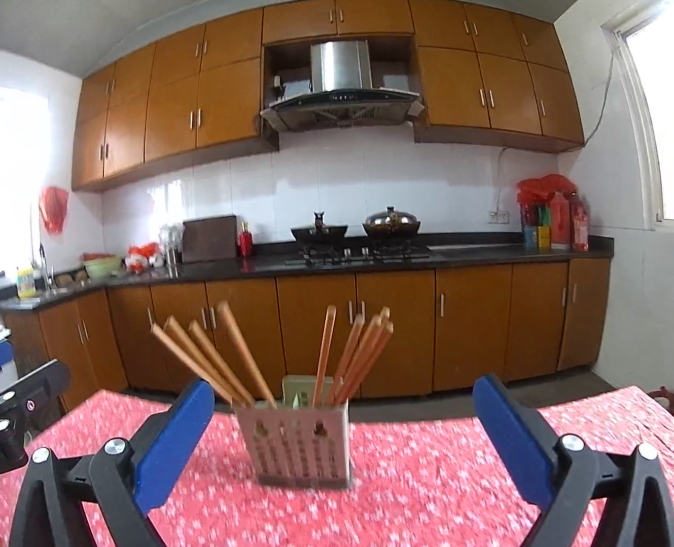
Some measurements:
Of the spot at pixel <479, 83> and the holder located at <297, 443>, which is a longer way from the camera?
Between the spot at pixel <479, 83> and the holder located at <297, 443>, the object deeper in the scene is the spot at pixel <479, 83>.
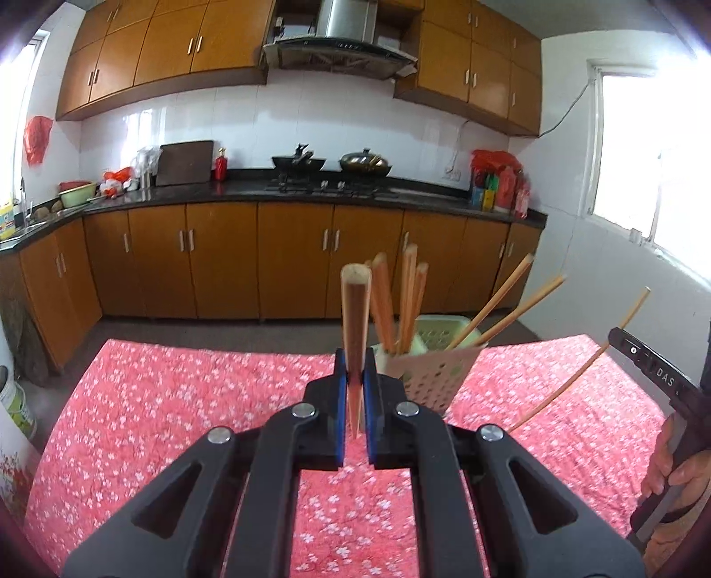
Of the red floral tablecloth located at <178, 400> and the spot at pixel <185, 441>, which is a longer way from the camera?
Between the red floral tablecloth located at <178, 400> and the spot at pixel <185, 441>, the object deeper in the scene is the red floral tablecloth located at <178, 400>.
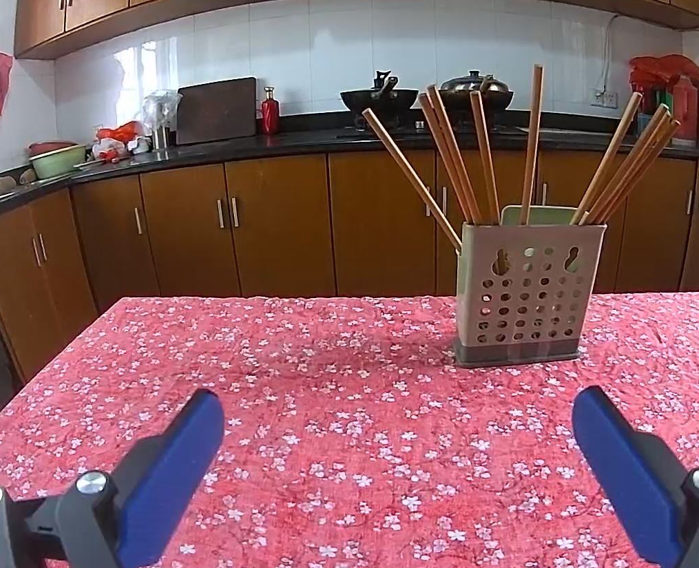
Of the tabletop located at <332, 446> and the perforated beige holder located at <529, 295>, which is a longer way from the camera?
Between the tabletop located at <332, 446> and the perforated beige holder located at <529, 295>, the object deeper in the scene is the perforated beige holder.
